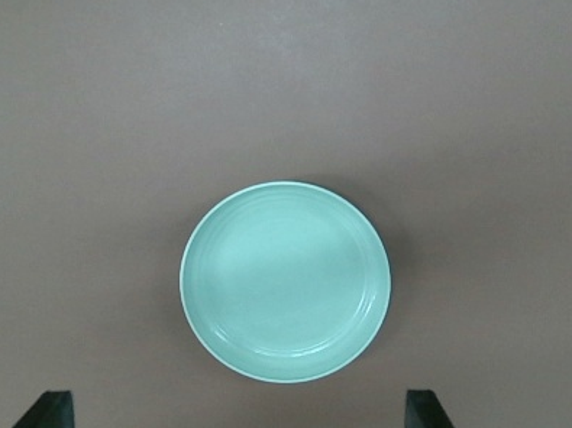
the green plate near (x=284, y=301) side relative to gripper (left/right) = right
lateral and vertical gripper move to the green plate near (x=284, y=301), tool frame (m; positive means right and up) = 0.017, -0.079
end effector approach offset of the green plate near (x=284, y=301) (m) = 0.380
